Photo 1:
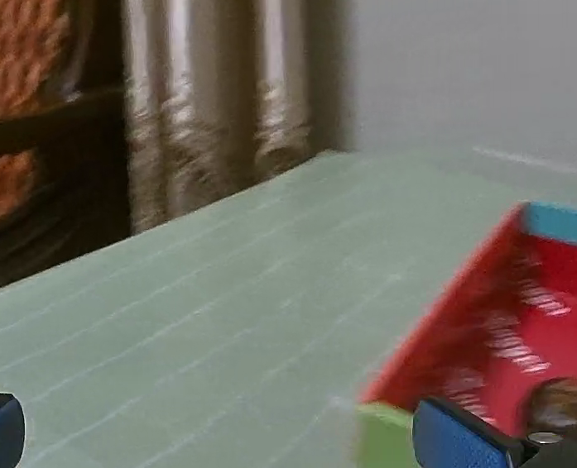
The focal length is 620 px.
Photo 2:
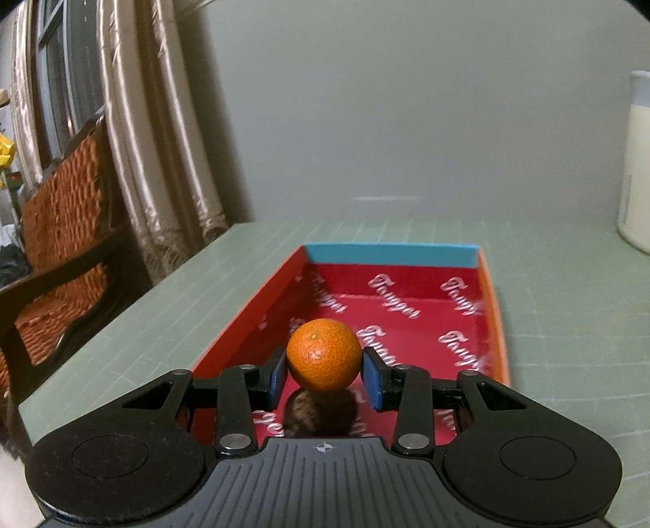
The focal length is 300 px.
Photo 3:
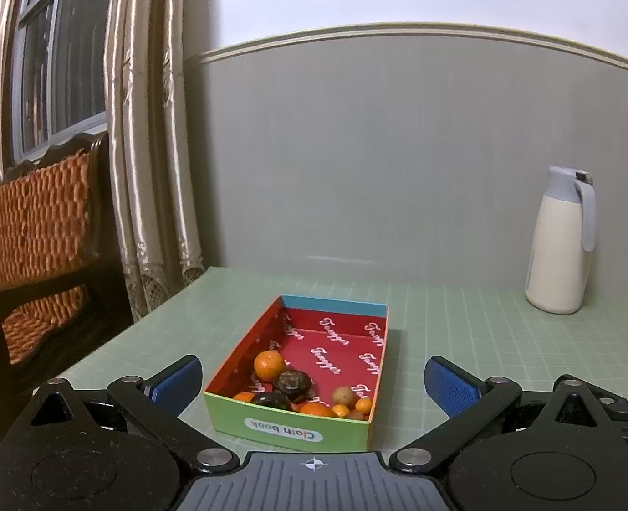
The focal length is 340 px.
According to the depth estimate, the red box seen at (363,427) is 270 mm from the camera.
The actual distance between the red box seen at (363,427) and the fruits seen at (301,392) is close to 114 mm.
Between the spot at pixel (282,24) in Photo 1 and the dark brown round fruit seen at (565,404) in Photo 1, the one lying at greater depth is the spot at pixel (282,24) in Photo 1.
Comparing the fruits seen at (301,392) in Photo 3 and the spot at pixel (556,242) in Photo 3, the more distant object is the spot at pixel (556,242) in Photo 3.
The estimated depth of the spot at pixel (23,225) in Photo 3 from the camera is 950 mm.
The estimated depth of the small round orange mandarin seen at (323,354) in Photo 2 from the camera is 132 mm.
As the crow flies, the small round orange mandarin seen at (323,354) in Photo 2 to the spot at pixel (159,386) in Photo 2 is 72 mm.
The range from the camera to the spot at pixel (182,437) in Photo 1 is 257 mm.
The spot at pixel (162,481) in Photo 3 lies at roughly 48 mm from the camera.
